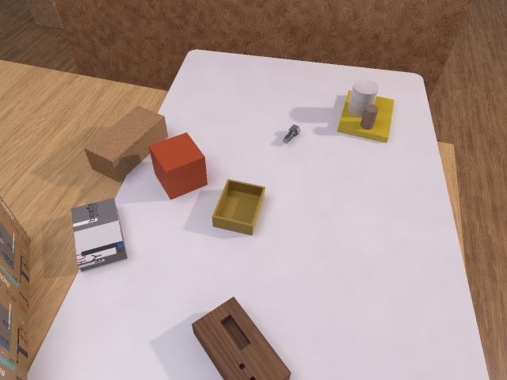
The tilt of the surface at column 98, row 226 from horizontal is 0 deg.
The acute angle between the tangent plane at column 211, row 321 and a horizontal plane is 0 deg.
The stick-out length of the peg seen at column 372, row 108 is 0.034 meters.
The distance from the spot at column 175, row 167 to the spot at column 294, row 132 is 0.208 meters.
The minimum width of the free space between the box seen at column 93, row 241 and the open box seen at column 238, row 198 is 0.109 meters.
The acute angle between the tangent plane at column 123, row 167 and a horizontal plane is 90 deg.
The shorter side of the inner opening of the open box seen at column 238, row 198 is 0.047 meters.
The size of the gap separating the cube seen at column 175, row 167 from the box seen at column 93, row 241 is 0.065 meters.
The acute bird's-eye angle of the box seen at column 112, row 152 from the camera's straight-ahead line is 27 deg.
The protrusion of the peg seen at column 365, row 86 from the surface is 0.045 meters.
